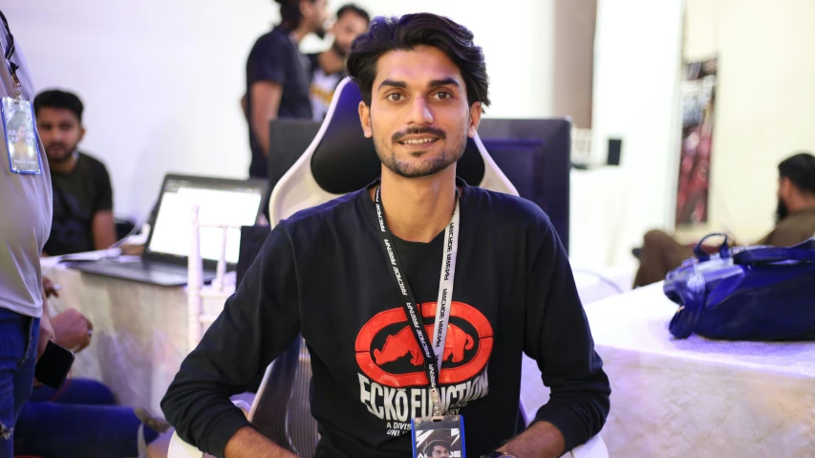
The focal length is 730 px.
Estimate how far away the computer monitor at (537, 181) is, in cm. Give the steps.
Edge pixels: (566, 118), (566, 250)
Real size ≈ 32.1 cm
Size in pixels = 250 - 118 = 132 px
Distance from the camera = focal length * real size / size in pixels = 730 * 32.1 / 132 = 177.5 cm
